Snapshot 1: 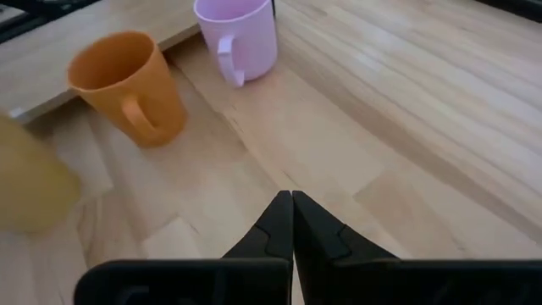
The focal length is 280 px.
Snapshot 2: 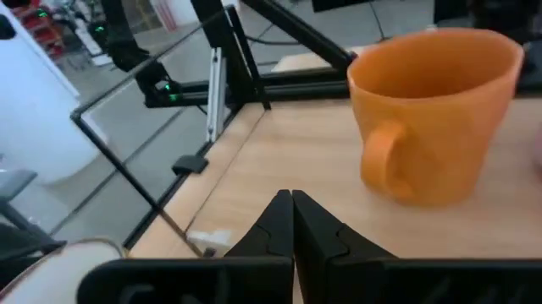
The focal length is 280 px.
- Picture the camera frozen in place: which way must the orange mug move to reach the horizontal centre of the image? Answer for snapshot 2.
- Left
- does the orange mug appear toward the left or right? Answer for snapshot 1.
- Left
